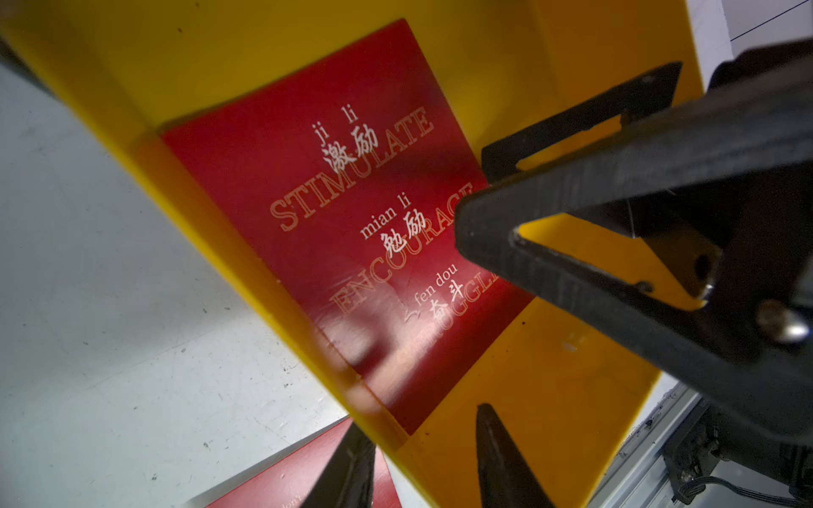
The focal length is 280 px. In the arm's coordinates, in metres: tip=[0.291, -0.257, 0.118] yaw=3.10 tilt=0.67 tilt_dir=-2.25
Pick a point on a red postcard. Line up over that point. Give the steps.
Red postcard: at (352, 229)
Where the gripper would land: (390, 384)
Gap right in the image: about -0.019 m
Gap up in the image: about 0.060 m
Image right, in the arm's axes = (cos(yaw), sin(yaw)) = (cos(3.10), sin(3.10)) = (-0.999, 0.042)
Image up, in the arm's axes = (-sin(yaw), cos(yaw)) = (-0.042, -0.999)
Move = gap right * image right + gap up * image up = -0.019 * (-0.999, 0.042) + 0.060 * (-0.042, -0.999) = (0.016, -0.061) m
New position = tip + move = (0.291, -0.257) + (0.016, -0.061) = (0.307, -0.318) m
Distance to move = sqrt(0.016^2 + (-0.061)^2) = 0.063 m
Lined up to begin with (within 0.02 m)? 0.063 >= 0.02, so no
